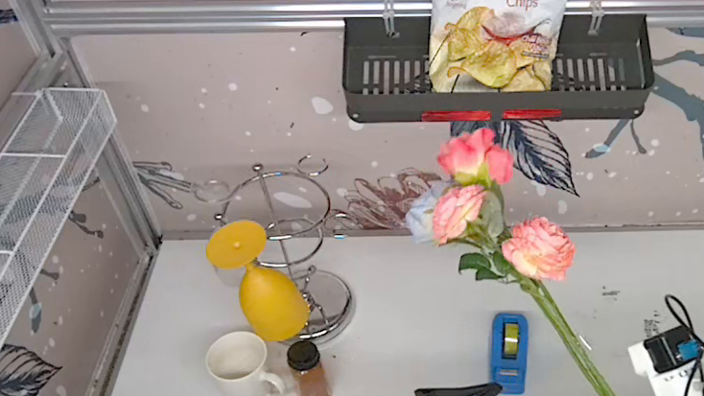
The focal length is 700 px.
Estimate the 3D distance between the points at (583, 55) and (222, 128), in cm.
56.3
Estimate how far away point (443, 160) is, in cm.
80.0
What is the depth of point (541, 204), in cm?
124.1
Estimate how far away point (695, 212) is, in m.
1.265
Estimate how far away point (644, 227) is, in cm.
128.7
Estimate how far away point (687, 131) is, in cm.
113.6
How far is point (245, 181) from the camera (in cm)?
96.9
